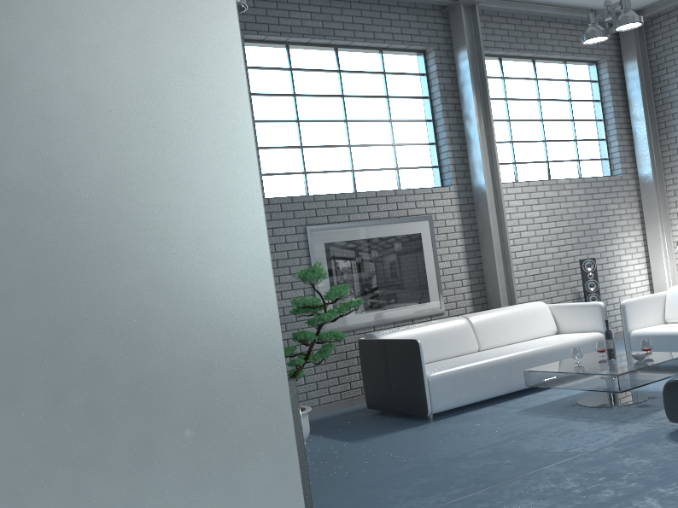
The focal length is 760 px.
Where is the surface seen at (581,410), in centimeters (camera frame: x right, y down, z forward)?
(180, 116, 554)

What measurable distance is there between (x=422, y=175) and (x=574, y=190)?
7.00 feet

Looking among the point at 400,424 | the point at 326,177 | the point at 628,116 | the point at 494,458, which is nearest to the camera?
the point at 494,458

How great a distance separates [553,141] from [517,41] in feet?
4.19

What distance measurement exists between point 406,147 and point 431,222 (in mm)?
853

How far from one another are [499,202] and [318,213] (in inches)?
81.8

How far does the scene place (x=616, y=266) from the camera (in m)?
9.24

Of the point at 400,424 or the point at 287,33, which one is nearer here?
the point at 400,424

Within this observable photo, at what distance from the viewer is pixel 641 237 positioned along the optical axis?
954 centimetres

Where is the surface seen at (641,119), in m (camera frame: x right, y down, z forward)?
(3.77, -1.67, 9.35)

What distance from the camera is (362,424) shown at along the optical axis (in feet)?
20.2

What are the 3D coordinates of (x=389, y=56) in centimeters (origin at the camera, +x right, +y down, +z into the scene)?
(53, -206, 795)

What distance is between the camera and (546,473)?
4.10m

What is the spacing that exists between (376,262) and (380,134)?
138cm

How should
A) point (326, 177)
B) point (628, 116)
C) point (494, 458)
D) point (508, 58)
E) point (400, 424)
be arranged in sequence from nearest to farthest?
point (494, 458), point (400, 424), point (326, 177), point (508, 58), point (628, 116)

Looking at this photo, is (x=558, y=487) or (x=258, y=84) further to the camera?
(x=258, y=84)

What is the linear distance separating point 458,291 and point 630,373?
2.83 meters

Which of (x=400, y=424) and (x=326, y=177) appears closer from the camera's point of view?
(x=400, y=424)

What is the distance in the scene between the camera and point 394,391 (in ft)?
20.3

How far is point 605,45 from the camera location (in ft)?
31.2

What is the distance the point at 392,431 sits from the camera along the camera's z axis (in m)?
5.72

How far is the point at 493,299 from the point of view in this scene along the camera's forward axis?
788cm

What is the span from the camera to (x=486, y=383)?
6.15m
